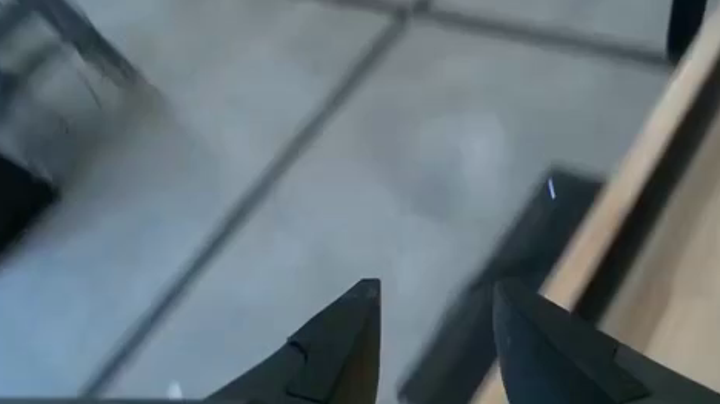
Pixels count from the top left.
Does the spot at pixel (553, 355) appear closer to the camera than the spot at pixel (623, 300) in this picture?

Yep.

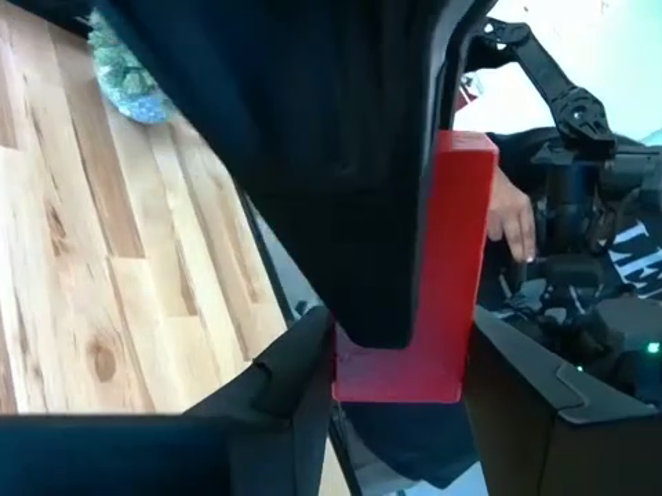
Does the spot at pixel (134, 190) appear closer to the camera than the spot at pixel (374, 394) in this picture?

Nope.

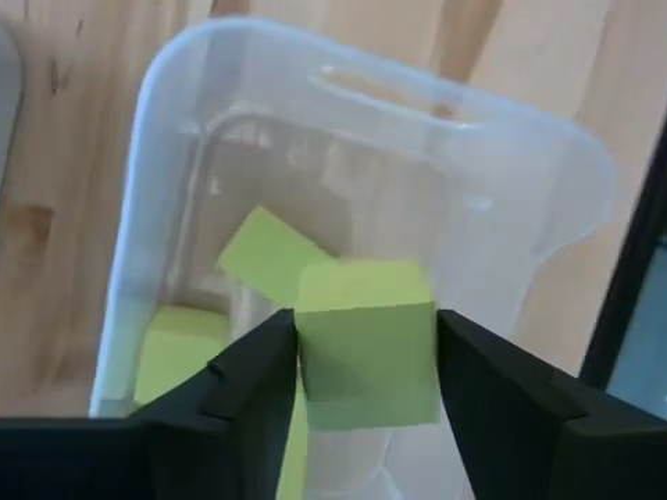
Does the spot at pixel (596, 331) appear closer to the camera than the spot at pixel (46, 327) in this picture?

Nope.

